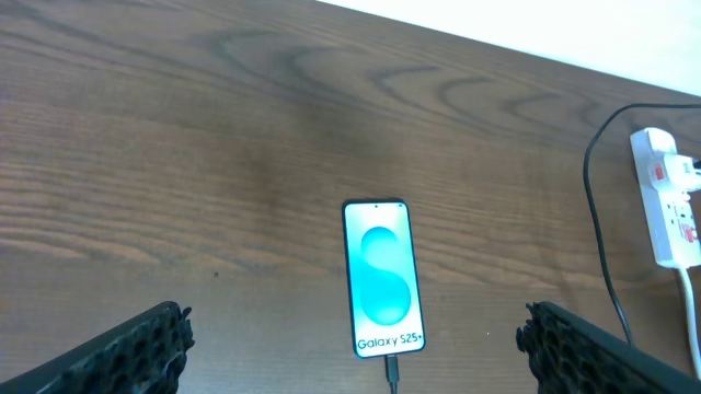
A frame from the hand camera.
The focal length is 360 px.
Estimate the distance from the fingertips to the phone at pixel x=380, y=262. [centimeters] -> 28.3 cm
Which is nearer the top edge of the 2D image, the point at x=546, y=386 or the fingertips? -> the fingertips
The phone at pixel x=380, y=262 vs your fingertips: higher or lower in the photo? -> higher
